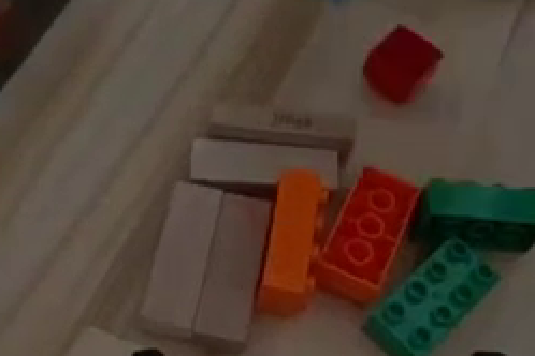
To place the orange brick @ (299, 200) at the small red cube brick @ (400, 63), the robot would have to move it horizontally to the right in the image.
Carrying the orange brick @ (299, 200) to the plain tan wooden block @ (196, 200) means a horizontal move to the left in the frame.
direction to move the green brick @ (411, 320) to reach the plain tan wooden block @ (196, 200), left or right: left
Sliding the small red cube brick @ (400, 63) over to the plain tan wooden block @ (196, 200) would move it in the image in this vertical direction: down.
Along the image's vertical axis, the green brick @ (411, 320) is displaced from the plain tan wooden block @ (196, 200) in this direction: down.
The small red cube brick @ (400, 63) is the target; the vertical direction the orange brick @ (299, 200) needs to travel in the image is up.
